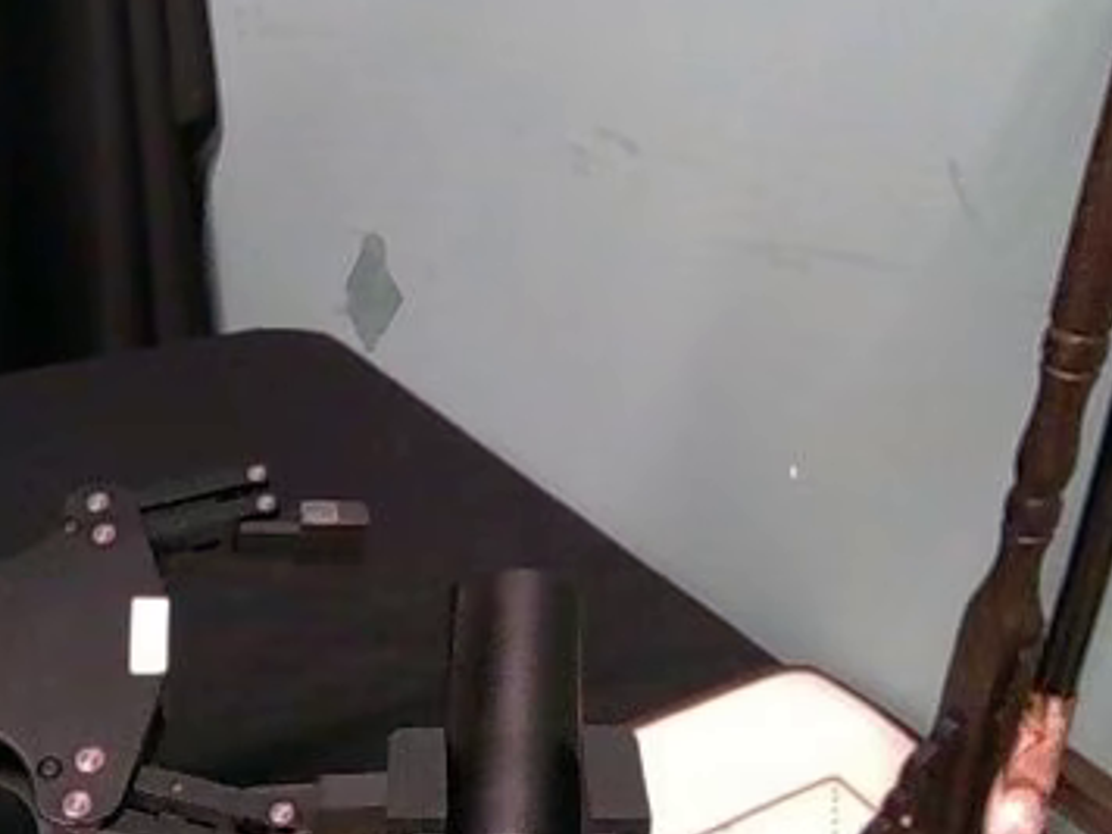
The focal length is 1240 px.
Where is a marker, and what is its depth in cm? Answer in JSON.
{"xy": [516, 695], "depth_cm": 16.3}
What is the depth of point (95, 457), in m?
0.642
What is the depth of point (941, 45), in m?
0.389
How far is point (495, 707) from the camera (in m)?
0.162
